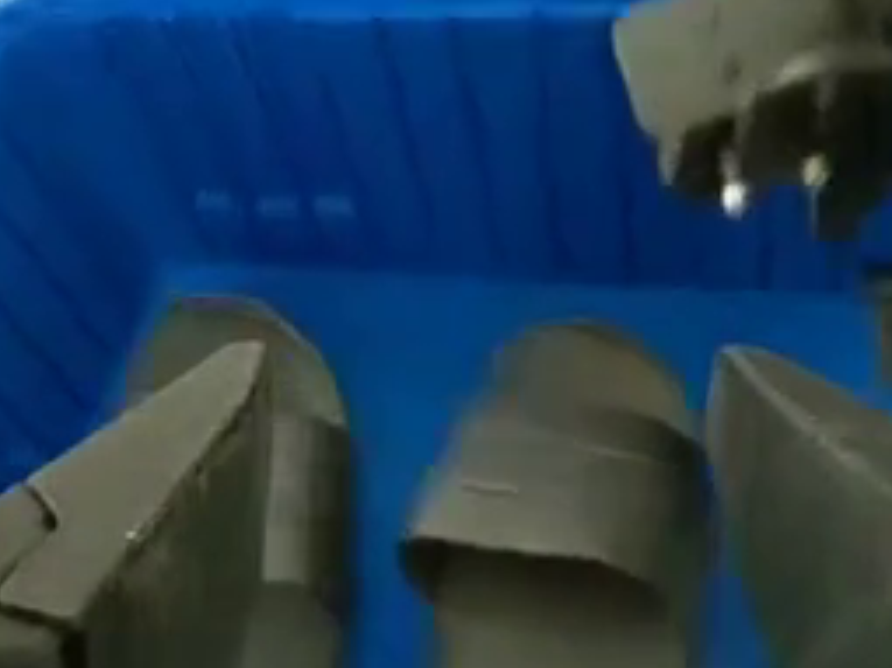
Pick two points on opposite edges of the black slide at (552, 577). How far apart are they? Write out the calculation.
True size ≈ 10.3 cm
Endpoints: (414, 577), (701, 577)
Size in pixels = 701 − 414 = 287 px
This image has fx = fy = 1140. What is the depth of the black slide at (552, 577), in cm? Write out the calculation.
Depth = focal length × true size ÷ size in pixels = 1140 × 10.3 ÷ 287 = 40.9 cm
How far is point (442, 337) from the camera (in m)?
0.57
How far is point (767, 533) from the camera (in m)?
0.09
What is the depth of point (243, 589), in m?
0.09
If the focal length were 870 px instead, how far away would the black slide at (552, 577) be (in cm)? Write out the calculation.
Depth = focal length × true size ÷ size in pixels = 870 × 10.3 ÷ 287 = 31.2 cm
